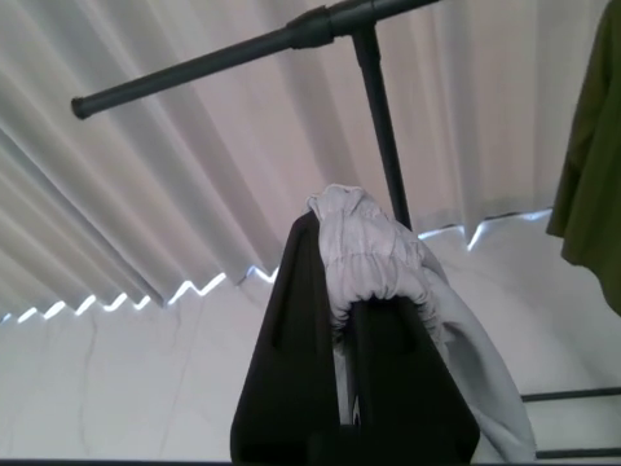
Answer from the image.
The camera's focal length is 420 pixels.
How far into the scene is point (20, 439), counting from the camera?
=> 1580 mm from the camera.
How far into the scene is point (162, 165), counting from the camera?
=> 1388 mm from the camera.
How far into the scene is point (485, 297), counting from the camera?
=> 1406 mm from the camera.
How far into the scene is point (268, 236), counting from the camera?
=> 1687 mm from the camera.
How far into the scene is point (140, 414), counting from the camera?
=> 1494 mm from the camera.
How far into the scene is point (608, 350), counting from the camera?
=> 1178 mm from the camera.
